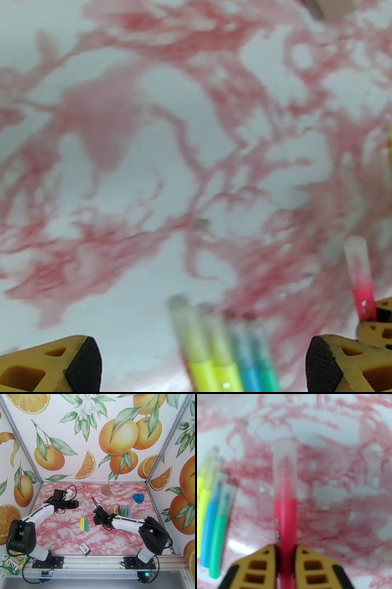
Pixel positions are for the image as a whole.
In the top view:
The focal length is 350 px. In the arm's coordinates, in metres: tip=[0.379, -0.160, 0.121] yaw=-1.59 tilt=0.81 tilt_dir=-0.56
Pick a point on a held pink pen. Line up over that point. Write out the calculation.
Held pink pen: at (358, 279)
Spot straight below the gripper: (110, 300)
Offset right in the picture ≈ 0.159 m
Offset up in the picture ≈ 0.007 m
Picture right, in the arm's axes = (cos(yaw), sin(yaw)) = (cos(-1.59), sin(-1.59)) = (-0.019, -1.000)
Picture up, in the arm's axes = (-sin(yaw), cos(yaw)) = (1.000, -0.019)
Move = offset right * picture right + offset up * picture up = 0.159 * (-0.019, -1.000) + 0.007 * (1.000, -0.019) = (0.004, -0.159) m
Goal = tip + move = (0.379, -0.160) + (0.004, -0.159) = (0.383, -0.319) m
Length of the move = sqrt(0.004^2 + (-0.159)^2) = 0.159 m
Lined up before moving (within 0.02 m)? 0.159 >= 0.02, so no
